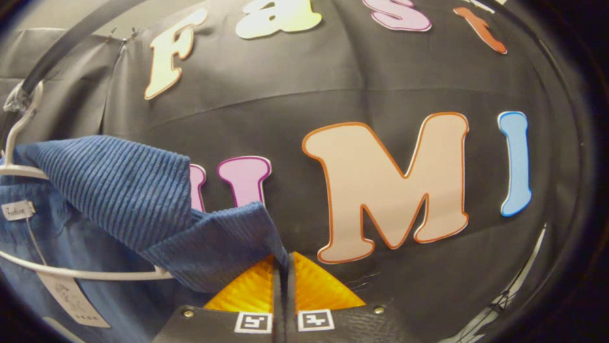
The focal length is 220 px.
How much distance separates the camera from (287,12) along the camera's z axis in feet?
1.429

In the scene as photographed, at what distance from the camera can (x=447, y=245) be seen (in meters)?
0.361

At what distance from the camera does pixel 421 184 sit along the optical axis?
0.360m

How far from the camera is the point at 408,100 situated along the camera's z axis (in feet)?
1.219

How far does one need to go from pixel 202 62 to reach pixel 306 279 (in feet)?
1.972

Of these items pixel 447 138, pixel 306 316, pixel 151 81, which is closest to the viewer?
pixel 306 316

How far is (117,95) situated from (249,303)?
2.831ft

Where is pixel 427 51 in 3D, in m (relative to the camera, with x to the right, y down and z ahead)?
(0.333, -0.347, 0.386)

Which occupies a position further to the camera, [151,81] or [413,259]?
[151,81]

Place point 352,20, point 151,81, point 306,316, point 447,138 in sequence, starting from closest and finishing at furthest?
point 306,316, point 447,138, point 352,20, point 151,81

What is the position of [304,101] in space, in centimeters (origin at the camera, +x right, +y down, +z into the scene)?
(0.2, -15.8, 39.5)

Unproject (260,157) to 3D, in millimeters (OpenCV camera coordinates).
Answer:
(-87, -32, 402)

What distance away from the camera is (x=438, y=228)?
36.2 centimetres

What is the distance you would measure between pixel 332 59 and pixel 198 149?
38.1cm

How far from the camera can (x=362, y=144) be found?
355 millimetres

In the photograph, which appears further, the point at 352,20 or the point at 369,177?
the point at 352,20

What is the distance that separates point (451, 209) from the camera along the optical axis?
35.5 centimetres

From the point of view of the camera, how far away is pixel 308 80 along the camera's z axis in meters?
0.398

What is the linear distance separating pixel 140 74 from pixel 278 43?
0.503m

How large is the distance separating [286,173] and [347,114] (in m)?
0.176

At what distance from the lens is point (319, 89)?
0.393 m

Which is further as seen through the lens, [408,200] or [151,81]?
[151,81]

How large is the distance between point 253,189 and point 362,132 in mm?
239
